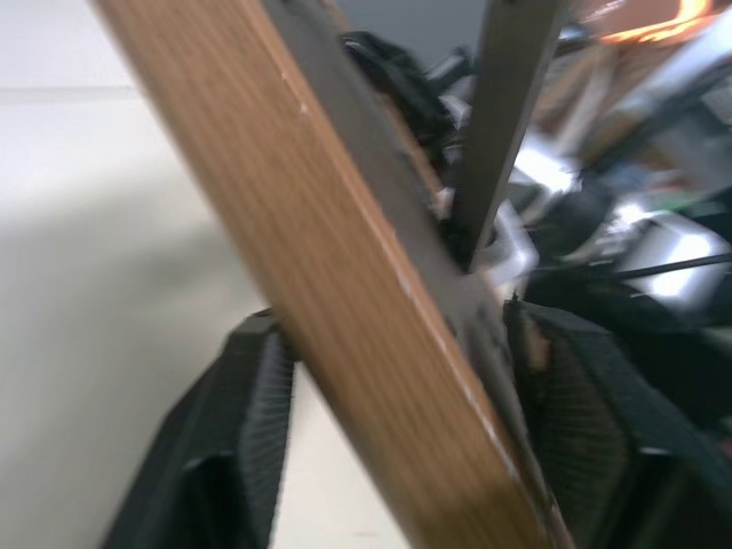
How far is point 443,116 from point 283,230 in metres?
0.170

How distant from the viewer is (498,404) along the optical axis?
7.8cm

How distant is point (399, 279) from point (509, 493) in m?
0.037

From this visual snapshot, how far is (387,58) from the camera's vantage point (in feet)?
0.676

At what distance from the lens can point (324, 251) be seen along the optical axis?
0.240 ft

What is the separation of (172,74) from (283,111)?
2.0cm

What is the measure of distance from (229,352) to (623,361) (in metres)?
0.063

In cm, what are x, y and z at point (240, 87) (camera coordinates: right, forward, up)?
(-2.0, 7.5, 3.1)

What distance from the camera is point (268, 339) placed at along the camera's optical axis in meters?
0.078

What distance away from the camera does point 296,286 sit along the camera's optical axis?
7.5 centimetres

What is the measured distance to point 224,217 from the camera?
0.254 feet

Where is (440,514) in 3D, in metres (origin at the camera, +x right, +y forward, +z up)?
(0.012, 0.070, -0.037)

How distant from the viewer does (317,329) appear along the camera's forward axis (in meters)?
0.074

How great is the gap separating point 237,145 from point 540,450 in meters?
0.074

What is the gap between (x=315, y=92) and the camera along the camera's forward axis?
8.0cm

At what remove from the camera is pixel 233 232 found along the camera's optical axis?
77mm

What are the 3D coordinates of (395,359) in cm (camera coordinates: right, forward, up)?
(0.5, 7.1, -1.3)

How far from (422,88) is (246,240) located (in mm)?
166
